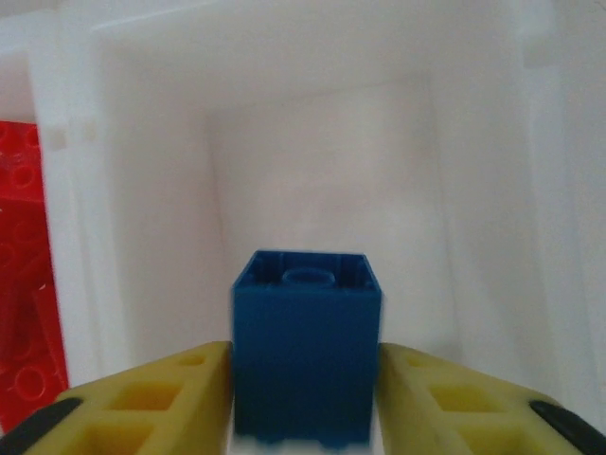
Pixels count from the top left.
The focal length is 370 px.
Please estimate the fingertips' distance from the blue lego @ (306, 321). 0.8 inches
